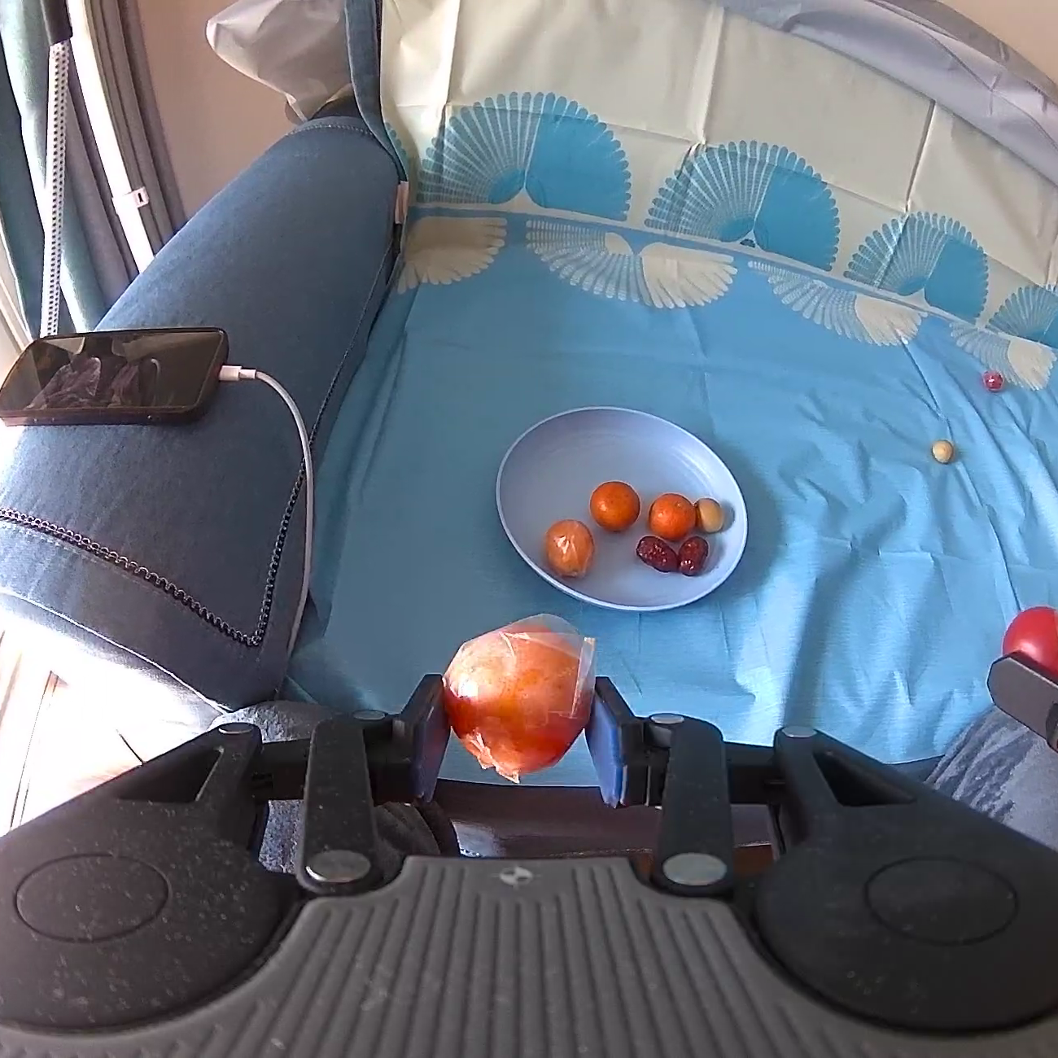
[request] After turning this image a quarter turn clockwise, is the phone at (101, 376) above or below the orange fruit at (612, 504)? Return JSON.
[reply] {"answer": "above"}
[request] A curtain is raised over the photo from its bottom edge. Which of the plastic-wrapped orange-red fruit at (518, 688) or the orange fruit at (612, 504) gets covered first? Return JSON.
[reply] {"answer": "the plastic-wrapped orange-red fruit"}
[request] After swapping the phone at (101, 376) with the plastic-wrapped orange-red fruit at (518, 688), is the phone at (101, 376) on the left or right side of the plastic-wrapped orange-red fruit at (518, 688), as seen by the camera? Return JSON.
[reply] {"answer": "right"}
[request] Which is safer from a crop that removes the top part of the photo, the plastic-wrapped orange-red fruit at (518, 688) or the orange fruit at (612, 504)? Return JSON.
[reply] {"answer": "the plastic-wrapped orange-red fruit"}
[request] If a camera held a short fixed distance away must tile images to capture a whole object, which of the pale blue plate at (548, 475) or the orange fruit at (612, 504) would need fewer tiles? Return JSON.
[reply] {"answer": "the orange fruit"}
